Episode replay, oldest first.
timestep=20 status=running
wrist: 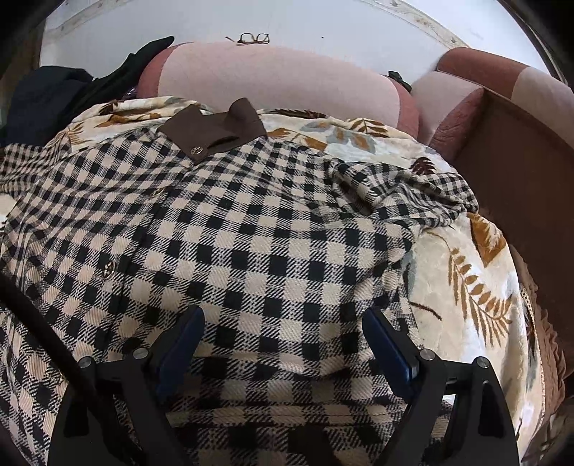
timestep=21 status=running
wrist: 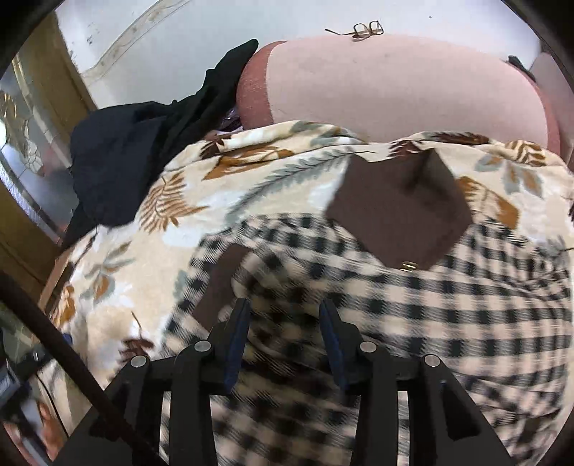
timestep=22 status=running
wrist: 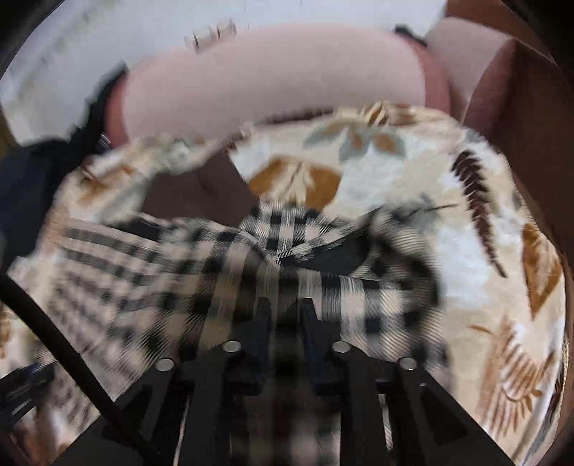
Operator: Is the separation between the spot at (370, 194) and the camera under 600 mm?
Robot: yep
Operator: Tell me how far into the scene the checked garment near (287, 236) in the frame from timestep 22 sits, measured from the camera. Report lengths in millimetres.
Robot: 214
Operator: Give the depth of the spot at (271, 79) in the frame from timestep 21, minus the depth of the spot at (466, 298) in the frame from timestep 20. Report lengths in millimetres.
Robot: 162
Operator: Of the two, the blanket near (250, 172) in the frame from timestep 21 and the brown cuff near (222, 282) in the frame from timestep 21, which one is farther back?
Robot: blanket
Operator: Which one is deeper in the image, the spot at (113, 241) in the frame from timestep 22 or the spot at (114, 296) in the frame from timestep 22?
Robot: spot at (113, 241) in the frame from timestep 22
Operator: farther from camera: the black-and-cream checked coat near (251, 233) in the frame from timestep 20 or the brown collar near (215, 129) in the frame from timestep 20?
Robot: brown collar
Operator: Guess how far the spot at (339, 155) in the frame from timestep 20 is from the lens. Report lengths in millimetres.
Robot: 331
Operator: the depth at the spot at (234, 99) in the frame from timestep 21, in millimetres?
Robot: 407
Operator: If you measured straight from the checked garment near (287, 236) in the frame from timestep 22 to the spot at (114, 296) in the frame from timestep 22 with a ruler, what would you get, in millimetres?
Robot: 187
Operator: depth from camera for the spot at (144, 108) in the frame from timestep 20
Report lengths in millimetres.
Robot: 370
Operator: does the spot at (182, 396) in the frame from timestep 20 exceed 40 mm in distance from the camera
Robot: yep
